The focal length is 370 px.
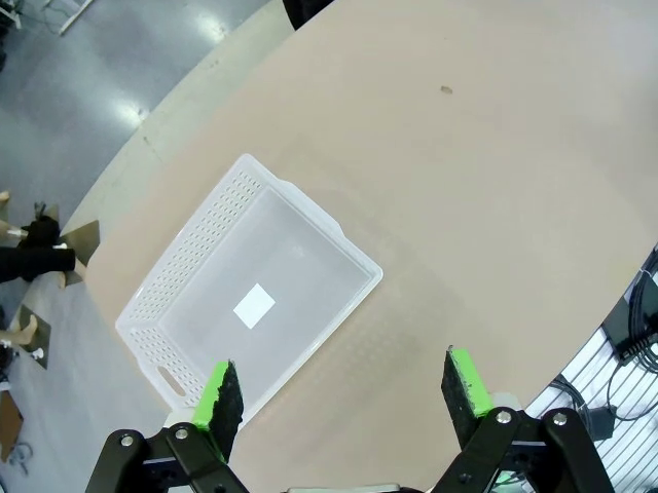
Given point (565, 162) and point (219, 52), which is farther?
point (219, 52)

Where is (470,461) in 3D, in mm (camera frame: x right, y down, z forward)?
(36, 50, 76)

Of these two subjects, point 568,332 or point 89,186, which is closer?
point 568,332

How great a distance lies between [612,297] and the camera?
0.392 m

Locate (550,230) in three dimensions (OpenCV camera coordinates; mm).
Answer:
(297, -31, 420)

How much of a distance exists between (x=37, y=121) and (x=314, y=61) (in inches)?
83.92

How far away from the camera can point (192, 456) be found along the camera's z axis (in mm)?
83

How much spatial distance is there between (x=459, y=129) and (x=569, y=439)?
1.492 ft

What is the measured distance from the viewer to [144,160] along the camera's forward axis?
1.489 meters

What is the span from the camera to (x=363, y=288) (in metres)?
0.439

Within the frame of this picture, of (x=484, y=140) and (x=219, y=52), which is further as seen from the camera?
(x=219, y=52)

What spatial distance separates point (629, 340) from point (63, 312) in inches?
78.94

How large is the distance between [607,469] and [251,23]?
2040 mm

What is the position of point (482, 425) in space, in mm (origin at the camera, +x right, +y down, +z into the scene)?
(44, 47, 88)

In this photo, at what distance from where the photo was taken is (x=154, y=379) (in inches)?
15.98

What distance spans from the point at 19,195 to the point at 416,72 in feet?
7.122

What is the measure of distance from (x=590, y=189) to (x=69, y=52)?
2.674m

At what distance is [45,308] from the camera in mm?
1468

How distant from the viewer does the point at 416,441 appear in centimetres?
40.5

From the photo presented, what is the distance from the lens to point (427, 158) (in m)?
0.457

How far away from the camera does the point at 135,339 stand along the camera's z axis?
1.453 ft
